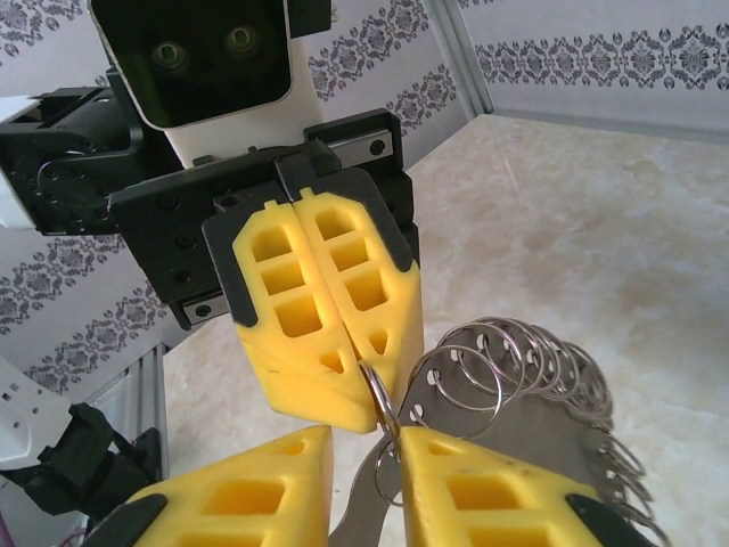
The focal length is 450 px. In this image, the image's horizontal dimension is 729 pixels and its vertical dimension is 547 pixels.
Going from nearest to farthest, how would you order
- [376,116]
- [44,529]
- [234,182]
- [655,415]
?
[234,182] → [376,116] → [655,415] → [44,529]

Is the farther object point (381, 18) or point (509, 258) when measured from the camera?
point (381, 18)

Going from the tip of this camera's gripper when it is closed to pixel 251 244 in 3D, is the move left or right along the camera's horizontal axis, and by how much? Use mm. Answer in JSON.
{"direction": "left", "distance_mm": 32}

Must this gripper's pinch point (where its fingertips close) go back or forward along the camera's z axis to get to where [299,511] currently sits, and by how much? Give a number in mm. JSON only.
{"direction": "back", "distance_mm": 33}

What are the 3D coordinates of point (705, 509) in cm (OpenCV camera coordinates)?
(20.5, 14.0, 26.8)

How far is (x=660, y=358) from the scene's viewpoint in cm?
34.5

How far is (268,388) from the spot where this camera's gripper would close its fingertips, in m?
0.035

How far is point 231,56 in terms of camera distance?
121 mm

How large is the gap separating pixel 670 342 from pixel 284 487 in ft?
1.243

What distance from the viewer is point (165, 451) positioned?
1.846 feet

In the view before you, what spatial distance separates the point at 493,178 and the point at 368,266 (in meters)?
0.572

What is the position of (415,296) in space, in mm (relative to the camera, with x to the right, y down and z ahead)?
(13, 5, 119)

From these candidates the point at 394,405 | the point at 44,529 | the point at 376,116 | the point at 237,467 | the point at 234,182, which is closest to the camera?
the point at 237,467

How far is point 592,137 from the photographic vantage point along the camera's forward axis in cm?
59.6

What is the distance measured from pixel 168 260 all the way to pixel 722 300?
407 millimetres

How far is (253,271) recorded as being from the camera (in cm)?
11.9

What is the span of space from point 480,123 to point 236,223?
0.752m

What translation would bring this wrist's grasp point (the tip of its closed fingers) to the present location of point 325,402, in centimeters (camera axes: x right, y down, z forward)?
(-1.0, -0.5, 1.6)

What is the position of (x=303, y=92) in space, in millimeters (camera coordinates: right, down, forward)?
(-21, -62, 150)

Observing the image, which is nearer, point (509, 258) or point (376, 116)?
point (376, 116)

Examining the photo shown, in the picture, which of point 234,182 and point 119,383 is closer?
point 234,182

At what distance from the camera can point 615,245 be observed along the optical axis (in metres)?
0.446

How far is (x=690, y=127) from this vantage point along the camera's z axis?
20.98 inches

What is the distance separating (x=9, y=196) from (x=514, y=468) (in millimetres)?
248

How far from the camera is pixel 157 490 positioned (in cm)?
6.6

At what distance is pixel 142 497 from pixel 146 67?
10.2 cm

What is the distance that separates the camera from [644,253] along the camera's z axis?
1.382ft
